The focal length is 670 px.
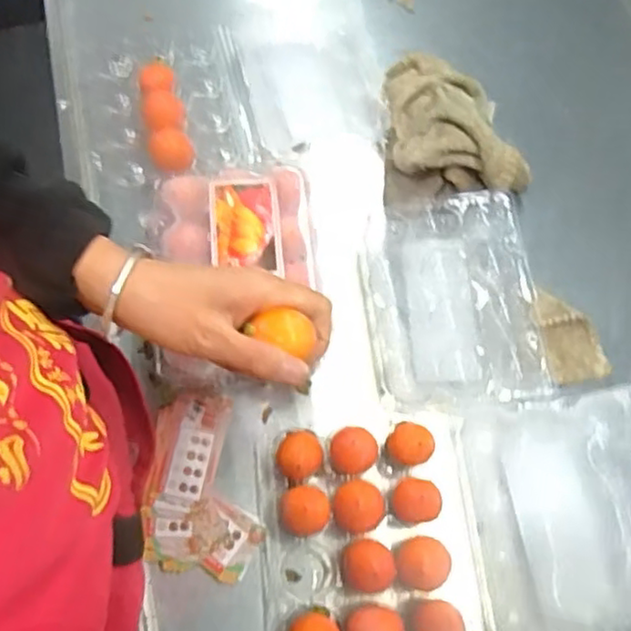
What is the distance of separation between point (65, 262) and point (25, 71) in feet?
5.681

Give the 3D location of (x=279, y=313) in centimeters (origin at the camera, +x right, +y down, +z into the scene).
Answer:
(-2.3, -0.1, 41.0)

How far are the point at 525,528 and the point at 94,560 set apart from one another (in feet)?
1.269

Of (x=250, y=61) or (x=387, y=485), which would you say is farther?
(x=250, y=61)

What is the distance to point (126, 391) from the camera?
544 mm

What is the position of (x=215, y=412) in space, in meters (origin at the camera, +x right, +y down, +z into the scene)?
(-0.092, 0.088, 0.611)

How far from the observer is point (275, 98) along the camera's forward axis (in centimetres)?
74.1

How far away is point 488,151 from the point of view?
25.38 inches

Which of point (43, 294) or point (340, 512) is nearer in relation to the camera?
point (43, 294)

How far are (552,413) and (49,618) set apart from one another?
44.7cm

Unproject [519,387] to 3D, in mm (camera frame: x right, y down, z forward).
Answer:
(178, 62, 598)

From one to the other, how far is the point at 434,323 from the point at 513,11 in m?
0.448

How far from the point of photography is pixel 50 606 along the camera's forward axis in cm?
28.3

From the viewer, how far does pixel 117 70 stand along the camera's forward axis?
27.84 inches

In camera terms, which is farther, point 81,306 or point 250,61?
point 250,61

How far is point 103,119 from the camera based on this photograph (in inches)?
27.71

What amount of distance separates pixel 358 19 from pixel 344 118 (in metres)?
0.126

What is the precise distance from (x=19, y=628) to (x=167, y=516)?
0.314 meters

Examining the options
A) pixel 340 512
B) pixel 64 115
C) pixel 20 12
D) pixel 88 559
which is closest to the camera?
pixel 88 559

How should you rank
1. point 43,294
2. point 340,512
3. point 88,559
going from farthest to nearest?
point 340,512
point 43,294
point 88,559

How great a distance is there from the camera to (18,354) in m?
0.334

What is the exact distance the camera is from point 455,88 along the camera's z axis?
0.694 metres

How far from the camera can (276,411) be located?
61.8cm
